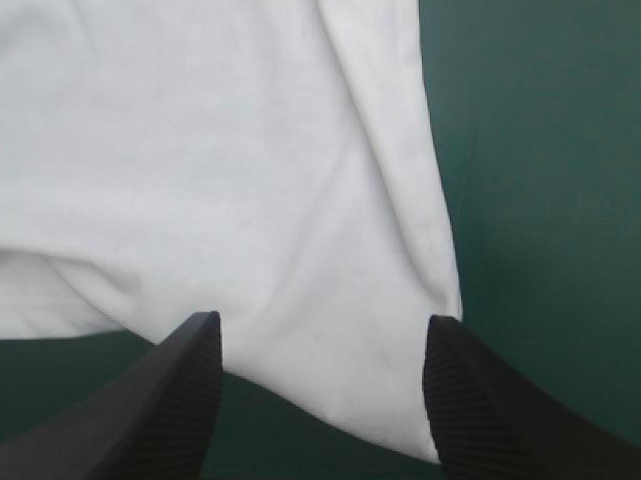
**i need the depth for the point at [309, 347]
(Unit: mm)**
227 mm.

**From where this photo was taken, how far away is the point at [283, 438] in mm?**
I'd say 246 mm.

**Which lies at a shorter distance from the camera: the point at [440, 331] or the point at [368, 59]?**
The point at [440, 331] is closer to the camera.

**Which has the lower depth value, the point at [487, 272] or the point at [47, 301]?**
The point at [487, 272] sits closer.

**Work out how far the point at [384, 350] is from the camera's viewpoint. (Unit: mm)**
I'd say 218 mm.

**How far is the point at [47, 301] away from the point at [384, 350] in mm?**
Around 173 mm, point to point.

